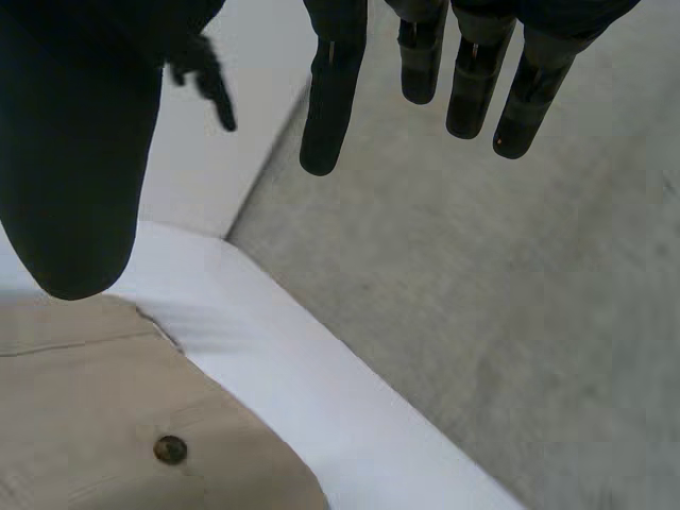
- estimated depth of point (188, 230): 83.5 cm
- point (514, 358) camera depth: 55.7 cm
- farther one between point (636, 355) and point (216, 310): point (216, 310)
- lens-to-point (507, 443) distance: 54.2 cm
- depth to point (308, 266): 78.7 cm
